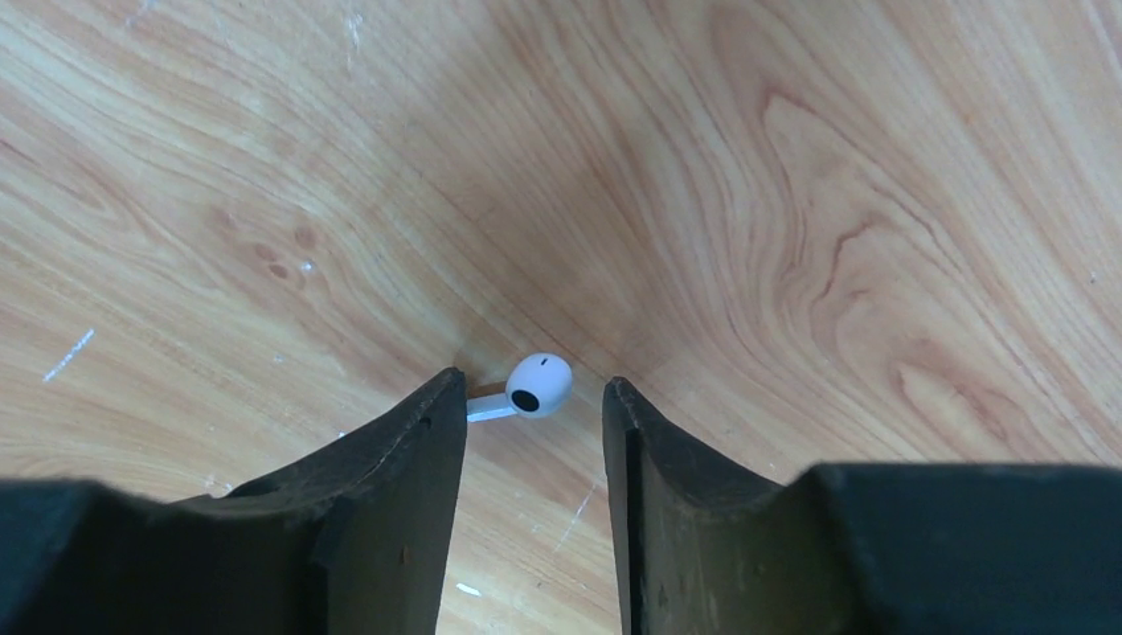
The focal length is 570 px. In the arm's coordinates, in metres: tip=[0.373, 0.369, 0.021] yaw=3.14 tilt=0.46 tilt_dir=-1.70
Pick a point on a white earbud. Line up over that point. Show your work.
White earbud: pixel (539, 384)
Going straight down, the gripper lands at: (532, 382)
Offset right in the picture ≈ 0.002 m
Offset up in the picture ≈ 0.001 m
Picture right, in the arm's axes = (cos(yaw), sin(yaw)) = (cos(3.14), sin(3.14)) = (-1.000, 0.002)
Picture up, in the arm's axes = (-sin(yaw), cos(yaw)) = (-0.002, -1.000)
Move = offset right * picture right + offset up * picture up = 0.002 * (-1.000, 0.002) + 0.001 * (-0.002, -1.000) = (-0.002, -0.001) m
Goal = tip + move = (0.373, 0.369) + (-0.002, -0.001) = (0.371, 0.368) m
Distance to move = sqrt((-0.002)^2 + (-0.001)^2) = 0.002 m
Lined up already (within 0.02 m)? 0.002 < 0.02, so yes
